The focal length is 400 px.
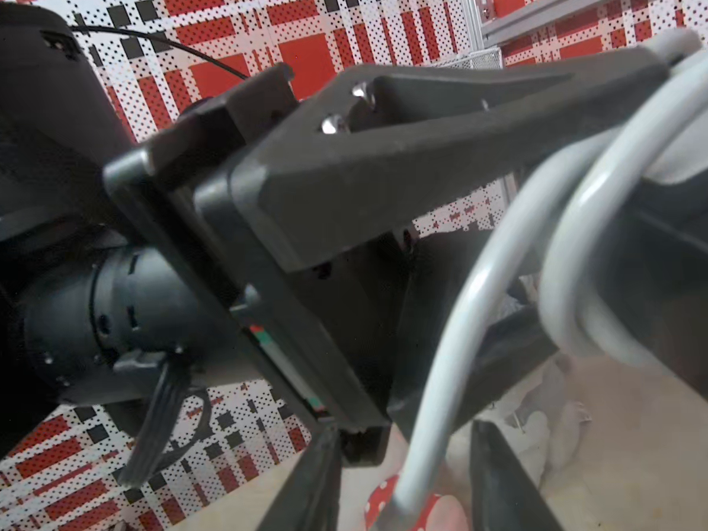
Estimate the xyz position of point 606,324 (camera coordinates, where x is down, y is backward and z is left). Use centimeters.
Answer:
(1.0, -7.2, -4.8)

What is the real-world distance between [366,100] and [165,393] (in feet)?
0.30

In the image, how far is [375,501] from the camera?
419 millimetres

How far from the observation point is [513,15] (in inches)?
19.98

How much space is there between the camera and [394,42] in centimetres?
57.7

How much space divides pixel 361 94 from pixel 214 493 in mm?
703

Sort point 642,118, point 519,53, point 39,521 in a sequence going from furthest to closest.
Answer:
point 39,521
point 519,53
point 642,118

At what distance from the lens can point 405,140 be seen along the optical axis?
7.0 cm

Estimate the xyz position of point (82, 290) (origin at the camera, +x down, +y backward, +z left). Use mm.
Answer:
(6, -137, 84)

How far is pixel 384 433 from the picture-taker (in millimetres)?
121

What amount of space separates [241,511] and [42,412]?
474mm

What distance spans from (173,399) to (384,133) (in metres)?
0.09

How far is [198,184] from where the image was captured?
0.09 meters

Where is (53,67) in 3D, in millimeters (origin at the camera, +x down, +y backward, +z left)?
(-55, -126, 88)

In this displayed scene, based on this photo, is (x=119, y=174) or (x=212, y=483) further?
(x=212, y=483)

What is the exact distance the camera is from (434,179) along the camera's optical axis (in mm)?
72

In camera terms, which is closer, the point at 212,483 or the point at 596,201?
the point at 596,201

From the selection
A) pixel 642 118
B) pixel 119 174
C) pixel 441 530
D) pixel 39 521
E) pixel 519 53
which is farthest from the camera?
pixel 39 521

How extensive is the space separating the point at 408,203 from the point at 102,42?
0.57 m

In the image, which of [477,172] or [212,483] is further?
[212,483]

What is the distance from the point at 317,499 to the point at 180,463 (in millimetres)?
656

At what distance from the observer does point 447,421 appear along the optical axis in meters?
0.08

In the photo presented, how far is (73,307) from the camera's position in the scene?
0.454 feet
